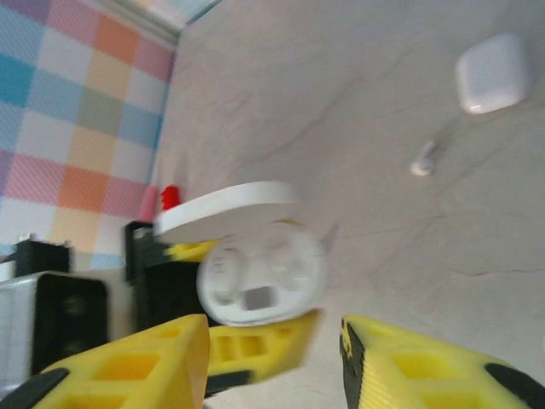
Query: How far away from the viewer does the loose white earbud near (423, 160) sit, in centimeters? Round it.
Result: 30cm
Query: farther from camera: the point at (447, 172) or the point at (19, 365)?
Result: the point at (447, 172)
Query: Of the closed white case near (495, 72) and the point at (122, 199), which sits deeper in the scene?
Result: the point at (122, 199)
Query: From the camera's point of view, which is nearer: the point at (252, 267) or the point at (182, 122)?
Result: the point at (252, 267)
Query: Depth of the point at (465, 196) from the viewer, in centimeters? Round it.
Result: 27cm
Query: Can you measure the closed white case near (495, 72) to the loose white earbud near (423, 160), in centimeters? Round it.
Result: 8cm
